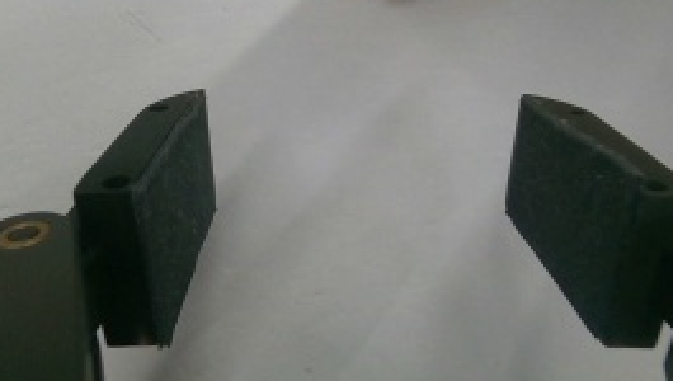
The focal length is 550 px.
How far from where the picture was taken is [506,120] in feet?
0.462

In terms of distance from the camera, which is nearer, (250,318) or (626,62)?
(250,318)

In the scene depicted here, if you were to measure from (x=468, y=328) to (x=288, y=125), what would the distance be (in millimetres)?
60

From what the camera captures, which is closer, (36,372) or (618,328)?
(36,372)

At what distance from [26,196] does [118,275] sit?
0.055 meters

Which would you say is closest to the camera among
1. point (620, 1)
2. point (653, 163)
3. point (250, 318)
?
point (653, 163)

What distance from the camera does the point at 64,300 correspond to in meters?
0.059

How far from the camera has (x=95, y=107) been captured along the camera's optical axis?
0.407 feet

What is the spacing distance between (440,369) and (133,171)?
2.93 inches

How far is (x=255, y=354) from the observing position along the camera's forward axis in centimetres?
11.0

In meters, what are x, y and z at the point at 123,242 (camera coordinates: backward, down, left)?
(-0.071, 0.007, 0.028)

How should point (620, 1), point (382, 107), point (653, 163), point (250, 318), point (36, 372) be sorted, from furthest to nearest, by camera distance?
point (620, 1) → point (382, 107) → point (250, 318) → point (653, 163) → point (36, 372)

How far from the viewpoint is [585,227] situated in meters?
0.084

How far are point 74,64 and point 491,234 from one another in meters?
0.105

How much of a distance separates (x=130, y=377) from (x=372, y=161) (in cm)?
6.8

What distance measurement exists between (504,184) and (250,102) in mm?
64

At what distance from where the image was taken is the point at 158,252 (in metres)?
0.076

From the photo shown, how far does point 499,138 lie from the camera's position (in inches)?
5.44

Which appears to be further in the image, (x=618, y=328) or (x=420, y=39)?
(x=420, y=39)

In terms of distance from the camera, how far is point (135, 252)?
2.84 inches

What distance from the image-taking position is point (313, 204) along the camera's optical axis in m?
0.124

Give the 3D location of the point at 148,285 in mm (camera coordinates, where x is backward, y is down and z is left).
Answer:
(-74, 13, 25)

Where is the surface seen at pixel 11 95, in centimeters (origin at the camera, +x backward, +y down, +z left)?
(-12.2, -2.2, 7.4)
